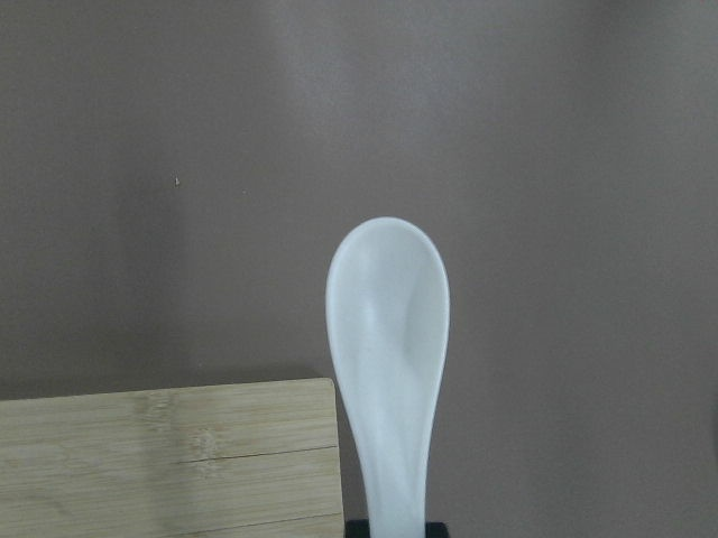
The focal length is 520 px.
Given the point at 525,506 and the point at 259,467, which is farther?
the point at 525,506

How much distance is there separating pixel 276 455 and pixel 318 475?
0.87 inches

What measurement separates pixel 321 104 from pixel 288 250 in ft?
0.30

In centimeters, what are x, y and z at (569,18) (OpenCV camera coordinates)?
(14.9, -18.1, 37.0)

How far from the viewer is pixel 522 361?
11.94 inches

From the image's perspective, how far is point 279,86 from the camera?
306 mm

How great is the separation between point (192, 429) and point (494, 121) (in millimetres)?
254

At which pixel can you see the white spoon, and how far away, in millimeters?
[387, 337], 162 millimeters

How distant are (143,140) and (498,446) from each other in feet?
0.84

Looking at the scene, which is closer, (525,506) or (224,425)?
(224,425)

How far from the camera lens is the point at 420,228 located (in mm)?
307

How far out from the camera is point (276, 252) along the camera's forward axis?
0.28 metres

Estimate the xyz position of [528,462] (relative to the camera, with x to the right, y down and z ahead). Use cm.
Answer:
(9.4, 10.6, 29.0)

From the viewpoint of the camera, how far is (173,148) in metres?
0.28

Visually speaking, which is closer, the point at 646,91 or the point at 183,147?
the point at 183,147

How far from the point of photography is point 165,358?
0.26 metres

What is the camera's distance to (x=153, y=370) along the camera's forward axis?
257 mm

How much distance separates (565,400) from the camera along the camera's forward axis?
0.997ft
